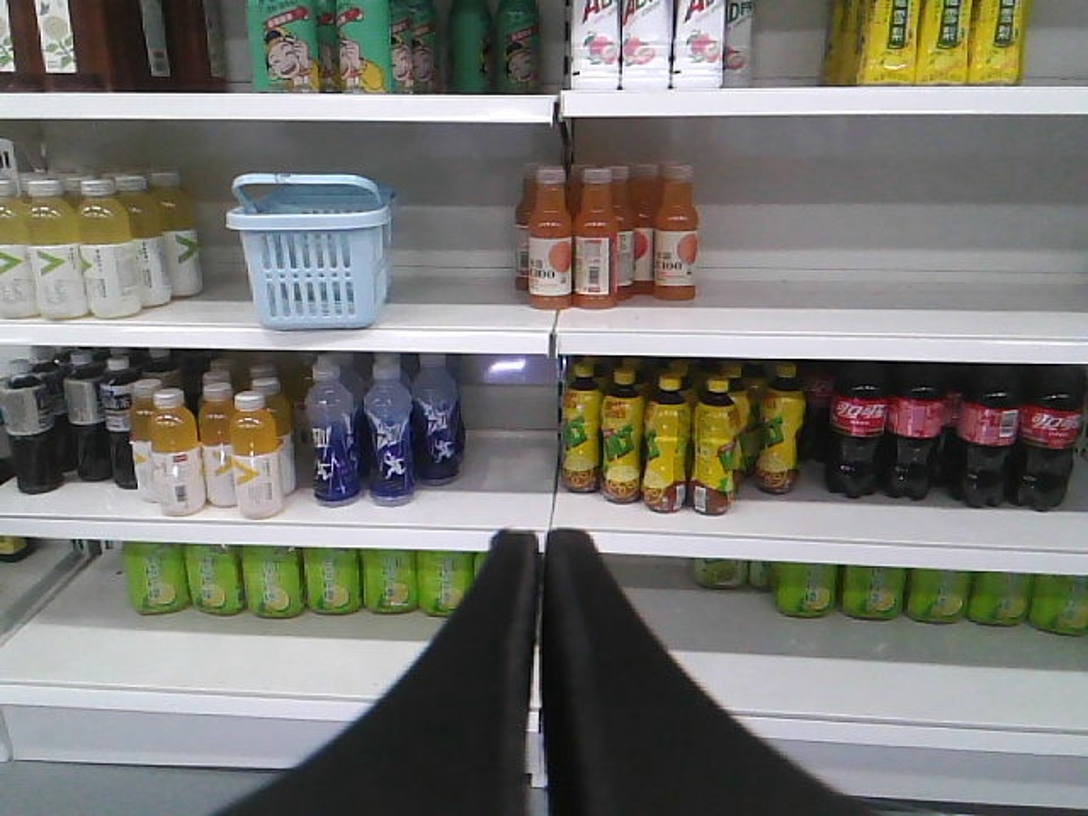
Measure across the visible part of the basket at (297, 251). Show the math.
Real span ≈ 18.7 cm
Edges: (244, 250), (389, 254)
Span in pixels = √((389 − 244)² + (254 − 250)²) = 145 px
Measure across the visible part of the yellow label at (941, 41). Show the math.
Real span ≈ 5.9 cm
Edges: (918, 40), (967, 44)
Span in pixels = √((967 − 918)² + (44 − 40)²) = 49 px
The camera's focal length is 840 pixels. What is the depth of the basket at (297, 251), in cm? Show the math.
Distance = focal length × real span ÷ span in pixels = 840 × 18.7 ÷ 145 = 108.3 cm
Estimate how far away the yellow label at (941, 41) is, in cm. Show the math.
Distance = focal length × real span ÷ span in pixels = 840 × 5.9 ÷ 49 = 101.1 cm
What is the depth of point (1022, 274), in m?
1.353
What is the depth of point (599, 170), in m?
1.166
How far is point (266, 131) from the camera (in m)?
1.393
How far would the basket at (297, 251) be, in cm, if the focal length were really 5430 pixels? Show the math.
Distance = focal length × real span ÷ span in pixels = 5430 × 18.7 ÷ 145 = 700.3 cm
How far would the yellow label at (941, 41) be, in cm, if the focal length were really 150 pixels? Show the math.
Distance = focal length × real span ÷ span in pixels = 150 × 5.9 ÷ 49 = 18.1 cm
